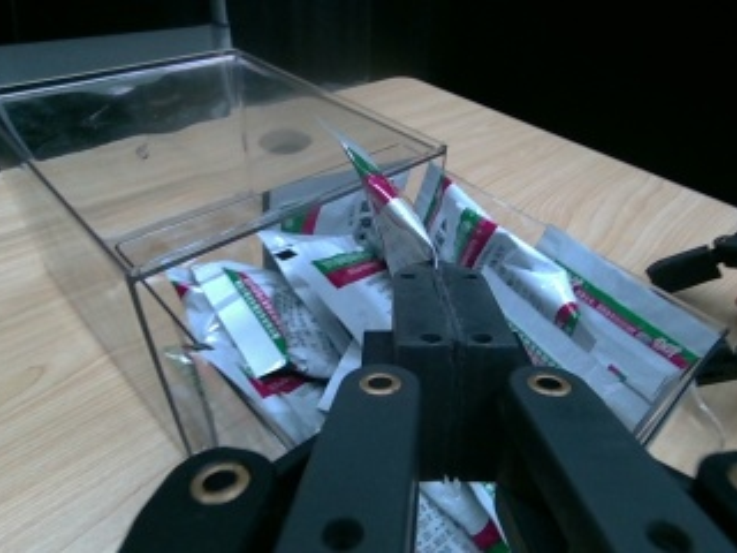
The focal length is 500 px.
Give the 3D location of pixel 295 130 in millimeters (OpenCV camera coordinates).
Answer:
(-46, -93, 319)

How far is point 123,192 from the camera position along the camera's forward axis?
33.2 centimetres

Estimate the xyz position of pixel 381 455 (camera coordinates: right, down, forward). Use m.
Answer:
(0.002, 0.021, 0.058)

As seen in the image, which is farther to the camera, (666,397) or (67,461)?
(67,461)

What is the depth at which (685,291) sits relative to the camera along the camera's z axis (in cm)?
34.0

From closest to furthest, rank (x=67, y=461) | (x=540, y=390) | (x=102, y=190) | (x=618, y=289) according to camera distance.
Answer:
1. (x=540, y=390)
2. (x=618, y=289)
3. (x=67, y=461)
4. (x=102, y=190)

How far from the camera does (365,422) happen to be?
63 mm

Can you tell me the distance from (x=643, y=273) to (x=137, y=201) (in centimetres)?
36.1

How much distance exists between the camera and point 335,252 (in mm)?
198

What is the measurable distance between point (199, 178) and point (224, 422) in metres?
0.238

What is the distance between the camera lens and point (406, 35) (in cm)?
142.2

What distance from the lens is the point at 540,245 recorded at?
0.197 metres

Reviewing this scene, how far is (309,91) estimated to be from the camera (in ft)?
0.969

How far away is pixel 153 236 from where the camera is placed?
0.353m

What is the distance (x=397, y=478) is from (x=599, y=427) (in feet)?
0.089

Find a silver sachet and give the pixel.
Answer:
[394, 213]

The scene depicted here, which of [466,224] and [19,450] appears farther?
[19,450]

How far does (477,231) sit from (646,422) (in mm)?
85
